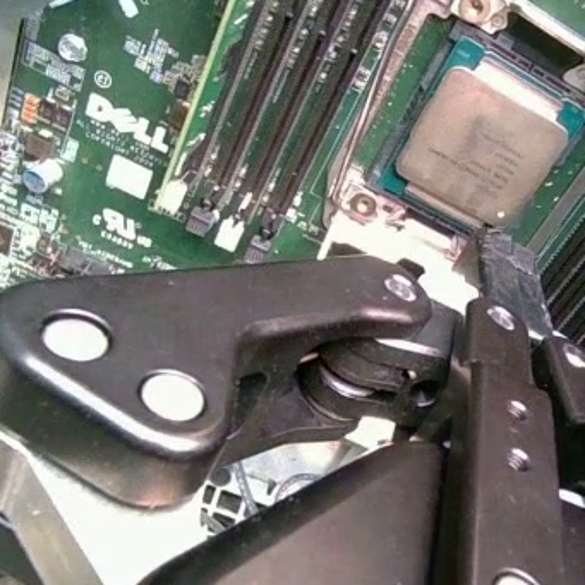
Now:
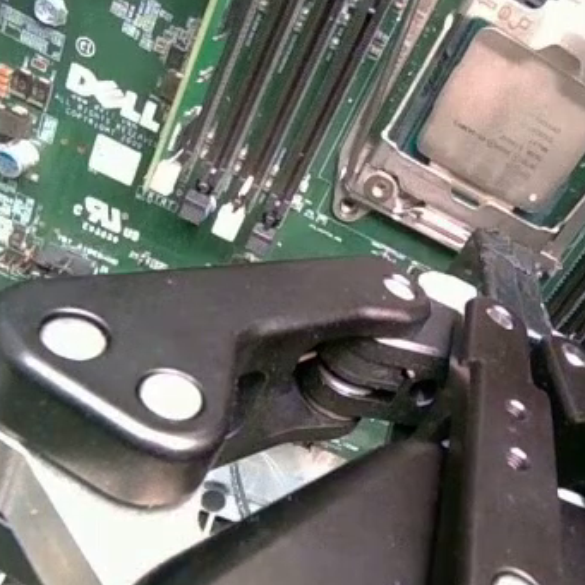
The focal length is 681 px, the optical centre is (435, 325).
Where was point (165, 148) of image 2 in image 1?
[173, 171]
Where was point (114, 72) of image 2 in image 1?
[128, 101]
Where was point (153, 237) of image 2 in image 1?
[164, 244]
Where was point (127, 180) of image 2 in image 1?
[140, 195]
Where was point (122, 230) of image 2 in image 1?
[136, 238]
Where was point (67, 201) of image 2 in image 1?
[88, 212]
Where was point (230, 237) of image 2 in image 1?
[231, 248]
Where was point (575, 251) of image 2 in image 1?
[542, 260]
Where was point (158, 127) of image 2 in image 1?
[167, 149]
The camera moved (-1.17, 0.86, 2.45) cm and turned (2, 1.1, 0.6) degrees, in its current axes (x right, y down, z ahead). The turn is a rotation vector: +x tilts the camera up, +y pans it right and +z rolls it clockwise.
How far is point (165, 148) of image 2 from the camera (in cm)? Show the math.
Match in image 1: (173, 171)
Lens distortion: small
With the camera's turn undone = (173, 171) rotated by (-2, -1.1, -0.6) degrees = (158, 198)
Shift in y = 198 - 148 = 50 px
Pixels from centre = 198 - 325 = -127 px
Depth = (focal length * move down - pixels from centre * move ahead) / shift = (681 * 0.86 - (-127) * 2.45) / 50 = (585.66 - (-311.15)) / 50 = 896.81 / 50 = 17.9 cm
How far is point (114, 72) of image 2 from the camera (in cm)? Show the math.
Match in image 1: (128, 101)
Lens distortion: small
With the camera's turn undone = (128, 101) rotated by (-2, -1.1, -0.6) degrees = (113, 128)
Shift in y = 128 - 72 = 56 px
Pixels from centre = 128 - 325 = -197 px
Depth = (focal length * move down - pixels from centre * move ahead) / shift = (681 * 0.86 - (-197) * 2.45) / 56 = (585.66 - (-482.65)) / 56 = 1068.31 / 56 = 19.1 cm
